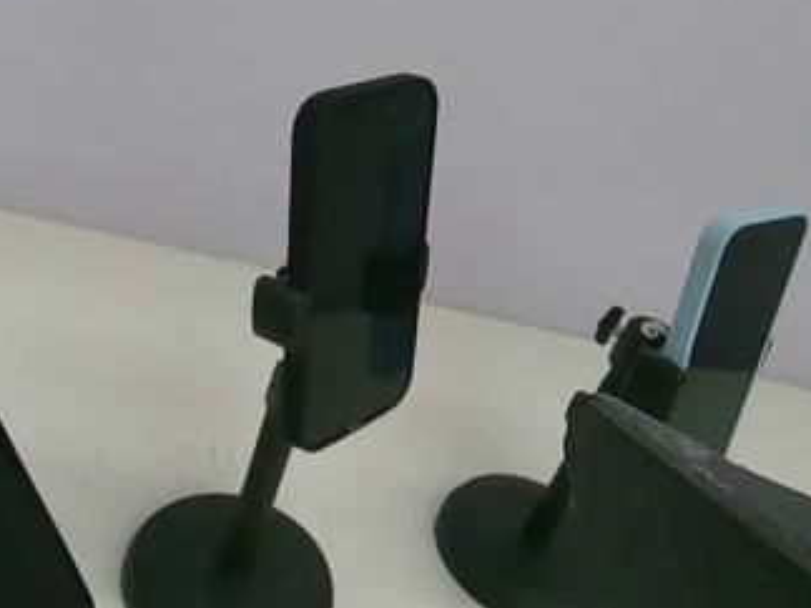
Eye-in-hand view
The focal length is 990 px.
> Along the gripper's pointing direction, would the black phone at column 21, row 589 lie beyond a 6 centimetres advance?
yes
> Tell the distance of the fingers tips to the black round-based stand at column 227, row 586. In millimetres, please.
About 375 millimetres straight-line.
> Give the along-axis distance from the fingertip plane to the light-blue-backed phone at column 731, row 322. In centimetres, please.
Close to 19.5 centimetres.
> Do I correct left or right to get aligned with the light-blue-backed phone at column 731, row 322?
Right, I think.
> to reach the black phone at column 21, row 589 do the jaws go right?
no
